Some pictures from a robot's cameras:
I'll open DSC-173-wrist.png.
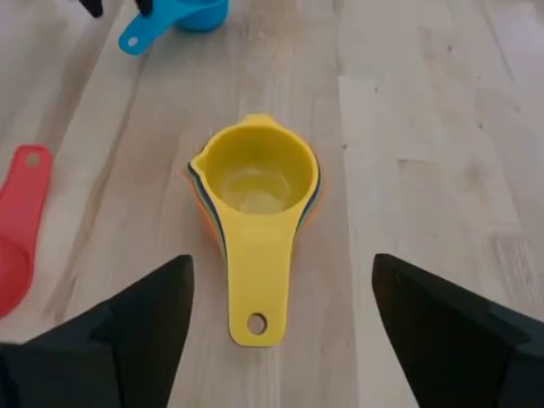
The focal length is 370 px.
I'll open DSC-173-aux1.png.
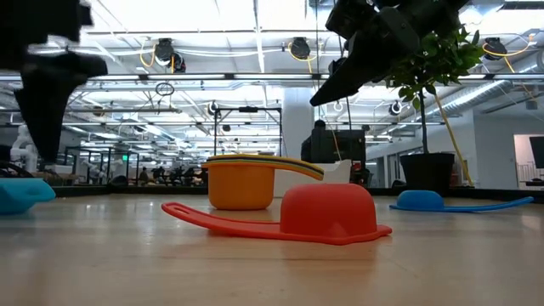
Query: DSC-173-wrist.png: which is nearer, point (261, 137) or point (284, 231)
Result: The closer one is point (284, 231).
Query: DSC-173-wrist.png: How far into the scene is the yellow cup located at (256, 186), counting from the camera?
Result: Roughly 25.7 centimeters from the viewpoint.
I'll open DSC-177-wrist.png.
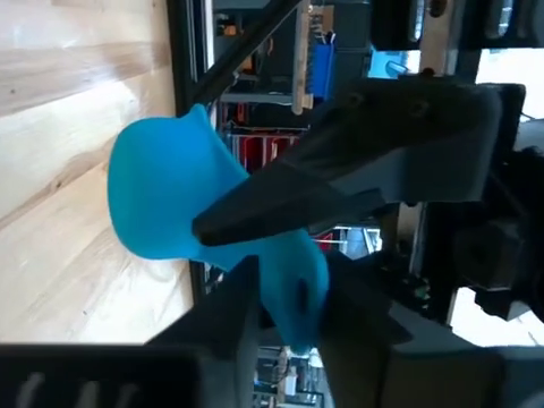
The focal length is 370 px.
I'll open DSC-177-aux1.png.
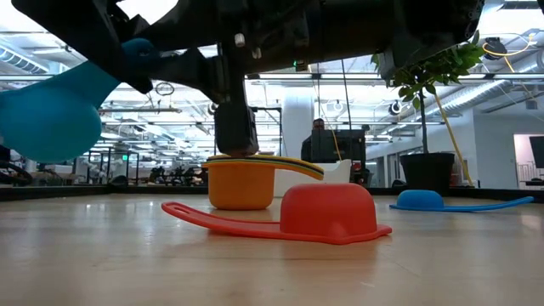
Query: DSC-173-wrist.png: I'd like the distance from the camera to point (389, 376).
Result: I'd estimate 23.0 centimeters.
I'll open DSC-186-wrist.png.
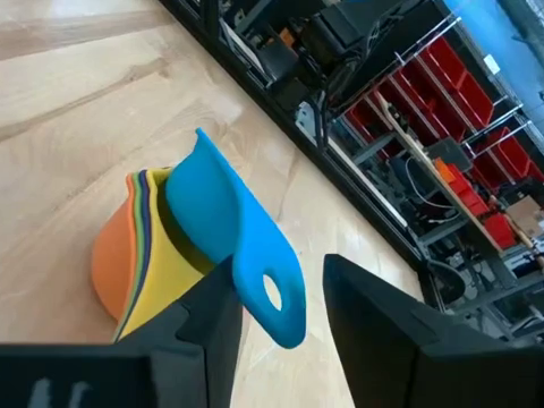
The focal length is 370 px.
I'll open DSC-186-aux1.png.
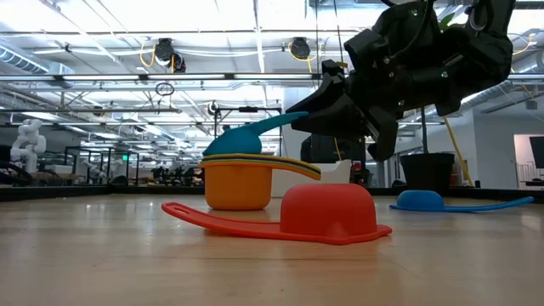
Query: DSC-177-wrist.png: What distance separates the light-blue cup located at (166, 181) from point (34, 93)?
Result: I'd say 11.3 centimeters.
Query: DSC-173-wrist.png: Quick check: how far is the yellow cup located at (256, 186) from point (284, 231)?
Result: Looks like 6.4 centimeters.
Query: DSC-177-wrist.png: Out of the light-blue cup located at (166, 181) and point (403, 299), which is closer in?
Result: That's the light-blue cup located at (166, 181).
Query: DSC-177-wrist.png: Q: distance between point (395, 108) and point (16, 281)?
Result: About 18.2 centimeters apart.
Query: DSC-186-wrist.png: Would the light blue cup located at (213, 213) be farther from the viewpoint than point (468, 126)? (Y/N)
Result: N
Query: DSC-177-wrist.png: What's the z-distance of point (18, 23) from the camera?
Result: Depth: 16.0 centimeters.
